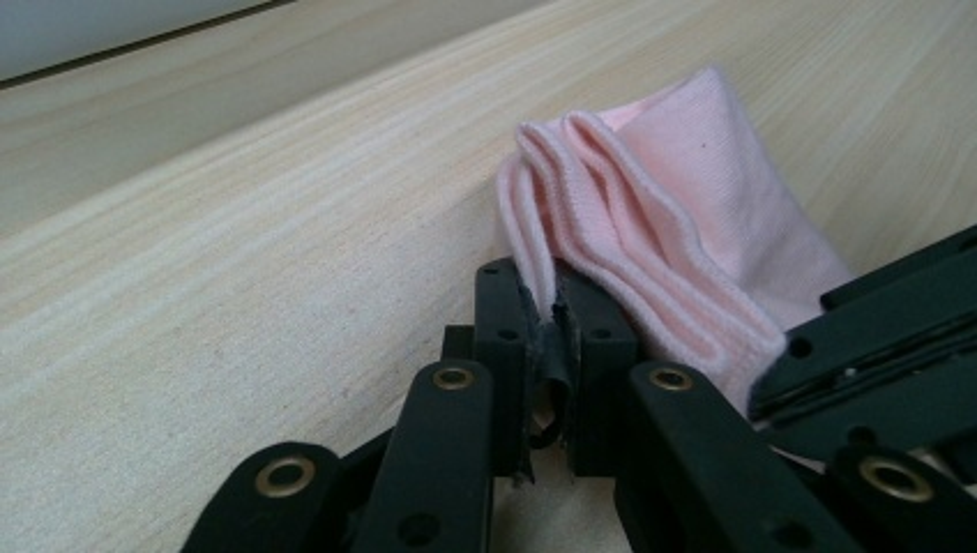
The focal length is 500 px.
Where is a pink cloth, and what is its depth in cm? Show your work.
Pixel: (641, 190)
Opposite edges: (579, 111), (750, 381)
Size in the image = sqrt((750 - 579)^2 + (381 - 111)^2) = 320 px
Actual size: about 6.1 cm
Depth = focal length * actual size / size in the image = 500 * 6.1 / 320 = 9.5 cm
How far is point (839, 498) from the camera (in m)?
0.05
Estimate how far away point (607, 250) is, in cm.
9.2
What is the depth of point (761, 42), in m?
0.21
